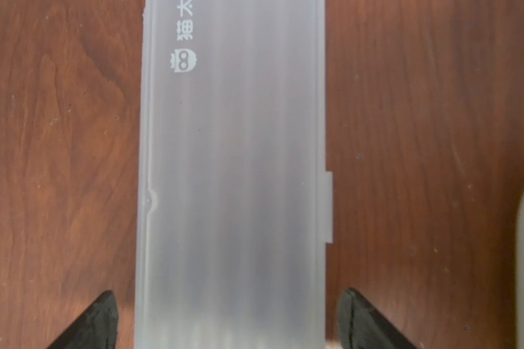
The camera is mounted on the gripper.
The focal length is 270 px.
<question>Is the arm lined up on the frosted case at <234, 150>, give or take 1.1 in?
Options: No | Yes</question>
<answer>No</answer>
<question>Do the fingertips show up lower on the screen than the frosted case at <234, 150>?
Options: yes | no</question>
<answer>yes</answer>
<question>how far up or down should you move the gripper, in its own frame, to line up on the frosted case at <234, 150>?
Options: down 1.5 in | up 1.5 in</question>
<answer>up 1.5 in</answer>
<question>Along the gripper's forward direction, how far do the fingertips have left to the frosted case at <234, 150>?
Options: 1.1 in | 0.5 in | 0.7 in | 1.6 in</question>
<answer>1.6 in</answer>
